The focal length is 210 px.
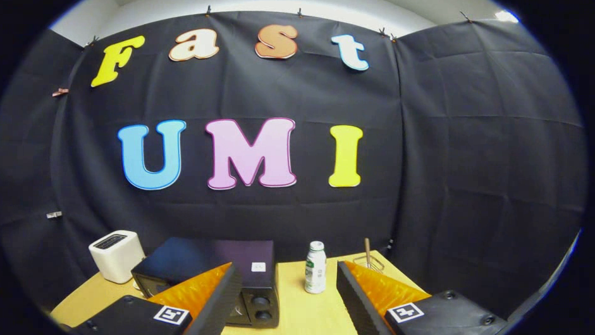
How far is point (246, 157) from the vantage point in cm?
84.7

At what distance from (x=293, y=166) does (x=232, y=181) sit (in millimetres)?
270

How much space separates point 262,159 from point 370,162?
0.537 metres

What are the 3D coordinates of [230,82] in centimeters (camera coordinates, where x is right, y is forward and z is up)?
(-29.7, 82.9, 44.6)

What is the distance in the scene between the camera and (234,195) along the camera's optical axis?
0.832 m

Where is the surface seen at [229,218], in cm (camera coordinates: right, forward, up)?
(-28.8, 82.4, -24.8)

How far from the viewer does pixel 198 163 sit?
2.614 feet

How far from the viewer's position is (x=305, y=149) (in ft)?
3.004

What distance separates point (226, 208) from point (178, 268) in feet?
1.599

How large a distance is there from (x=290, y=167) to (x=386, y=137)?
56.3cm

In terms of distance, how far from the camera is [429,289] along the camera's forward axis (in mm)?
761

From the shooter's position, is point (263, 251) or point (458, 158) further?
point (458, 158)

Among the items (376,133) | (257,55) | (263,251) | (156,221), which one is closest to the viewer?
(263,251)

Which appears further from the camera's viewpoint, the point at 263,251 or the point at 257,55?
the point at 257,55

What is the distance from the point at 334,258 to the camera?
2.343ft

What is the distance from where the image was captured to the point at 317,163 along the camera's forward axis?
3.048 feet

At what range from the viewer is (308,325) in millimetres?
347

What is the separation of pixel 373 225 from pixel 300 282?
1.992 feet

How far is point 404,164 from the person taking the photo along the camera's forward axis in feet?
3.443

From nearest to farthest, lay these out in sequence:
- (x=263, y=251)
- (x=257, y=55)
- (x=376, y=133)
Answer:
(x=263, y=251) < (x=257, y=55) < (x=376, y=133)

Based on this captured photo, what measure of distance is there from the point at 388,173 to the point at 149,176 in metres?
1.171

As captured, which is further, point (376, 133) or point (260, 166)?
point (376, 133)

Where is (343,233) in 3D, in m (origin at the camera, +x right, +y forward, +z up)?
(0.232, 0.962, -0.375)
